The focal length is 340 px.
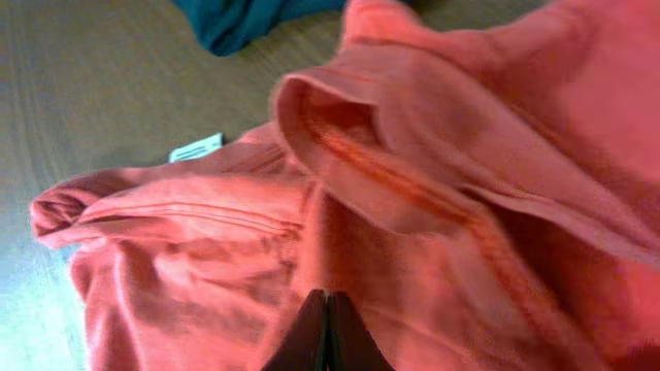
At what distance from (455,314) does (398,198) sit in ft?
0.141

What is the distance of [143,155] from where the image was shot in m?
0.196

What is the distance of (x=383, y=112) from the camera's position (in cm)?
8.9

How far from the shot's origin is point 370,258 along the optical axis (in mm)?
115

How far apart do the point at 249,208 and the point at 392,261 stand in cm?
6.2

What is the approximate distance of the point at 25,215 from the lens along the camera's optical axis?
0.724 ft

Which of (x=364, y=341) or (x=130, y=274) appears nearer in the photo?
(x=364, y=341)

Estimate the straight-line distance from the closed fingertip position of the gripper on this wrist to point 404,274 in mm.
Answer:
31

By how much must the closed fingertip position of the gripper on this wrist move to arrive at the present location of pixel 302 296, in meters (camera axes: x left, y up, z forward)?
(0.009, -0.005, 0.025)

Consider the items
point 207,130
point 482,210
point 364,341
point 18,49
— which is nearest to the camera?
point 364,341

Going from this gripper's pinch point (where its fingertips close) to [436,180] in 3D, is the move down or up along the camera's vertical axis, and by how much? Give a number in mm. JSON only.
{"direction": "up", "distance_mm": 36}

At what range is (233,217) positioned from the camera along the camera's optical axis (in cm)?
14.2

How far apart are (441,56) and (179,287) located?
0.140m

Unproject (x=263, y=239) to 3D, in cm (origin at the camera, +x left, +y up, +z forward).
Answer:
(2.6, -2.3, 13.7)

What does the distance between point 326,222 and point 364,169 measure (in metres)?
0.028

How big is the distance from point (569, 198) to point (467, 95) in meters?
0.039

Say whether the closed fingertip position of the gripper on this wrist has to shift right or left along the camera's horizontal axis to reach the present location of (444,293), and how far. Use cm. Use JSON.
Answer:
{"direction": "right", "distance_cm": 3.7}

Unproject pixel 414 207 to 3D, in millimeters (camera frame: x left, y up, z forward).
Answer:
(-24, -6, 91)

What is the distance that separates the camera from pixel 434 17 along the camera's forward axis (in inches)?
6.04

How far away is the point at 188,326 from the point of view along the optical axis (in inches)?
5.53

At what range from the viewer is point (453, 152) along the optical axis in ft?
0.301

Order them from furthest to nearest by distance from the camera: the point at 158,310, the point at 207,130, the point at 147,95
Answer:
the point at 147,95 > the point at 207,130 > the point at 158,310

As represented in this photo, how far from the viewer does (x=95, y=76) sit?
9.26 inches

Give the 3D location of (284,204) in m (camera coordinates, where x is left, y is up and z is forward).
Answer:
(0.017, -0.008, 0.132)

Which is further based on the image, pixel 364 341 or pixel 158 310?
pixel 158 310

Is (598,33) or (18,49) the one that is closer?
(598,33)

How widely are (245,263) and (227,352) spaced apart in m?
0.036
